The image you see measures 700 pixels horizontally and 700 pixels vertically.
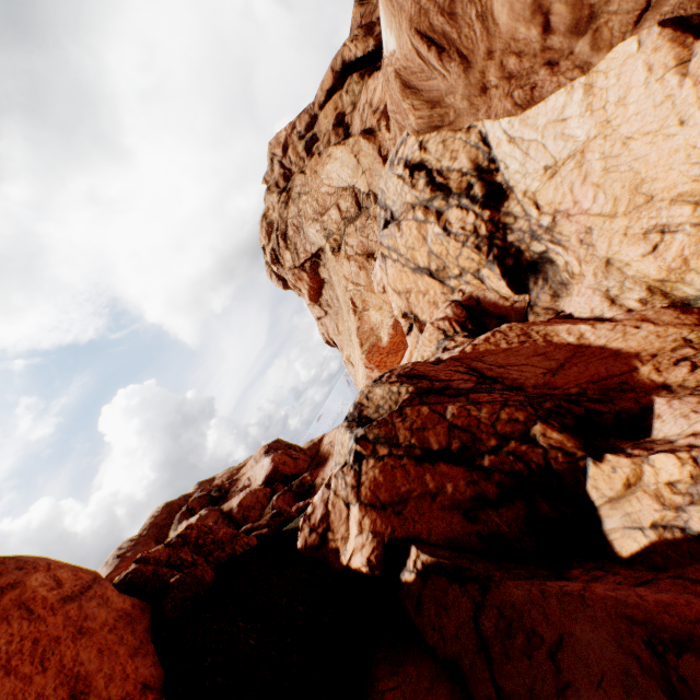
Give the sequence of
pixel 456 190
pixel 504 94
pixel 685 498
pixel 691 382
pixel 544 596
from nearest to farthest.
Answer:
pixel 544 596 < pixel 685 498 < pixel 691 382 < pixel 504 94 < pixel 456 190

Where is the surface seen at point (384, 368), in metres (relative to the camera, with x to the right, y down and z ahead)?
(2.88, 1.51, 29.22)

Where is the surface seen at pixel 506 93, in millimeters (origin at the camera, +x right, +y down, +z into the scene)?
(5203, -8502, 11602)

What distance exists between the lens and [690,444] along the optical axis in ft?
18.0

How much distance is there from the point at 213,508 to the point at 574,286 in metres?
48.6

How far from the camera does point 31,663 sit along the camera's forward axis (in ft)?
18.8

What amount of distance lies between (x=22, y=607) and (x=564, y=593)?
8.95 meters

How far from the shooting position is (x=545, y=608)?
4.54 m

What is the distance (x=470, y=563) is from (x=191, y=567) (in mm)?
6529

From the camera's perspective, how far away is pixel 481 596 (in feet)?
17.8

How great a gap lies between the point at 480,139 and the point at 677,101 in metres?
6.39

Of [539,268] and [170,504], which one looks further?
[170,504]

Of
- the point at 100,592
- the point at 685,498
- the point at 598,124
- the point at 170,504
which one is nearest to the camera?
the point at 685,498

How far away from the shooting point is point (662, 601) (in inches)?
147

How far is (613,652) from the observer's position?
3.61 metres

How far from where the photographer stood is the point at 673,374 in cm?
707

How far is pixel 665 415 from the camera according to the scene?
21.4ft

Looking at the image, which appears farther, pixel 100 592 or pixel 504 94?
pixel 504 94

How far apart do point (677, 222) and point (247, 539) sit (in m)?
13.8

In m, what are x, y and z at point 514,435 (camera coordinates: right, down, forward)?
(3.50, 1.83, 7.44)

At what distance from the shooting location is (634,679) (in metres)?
3.35

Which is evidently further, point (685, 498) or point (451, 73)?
point (451, 73)

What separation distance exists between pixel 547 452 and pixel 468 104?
40.7 ft
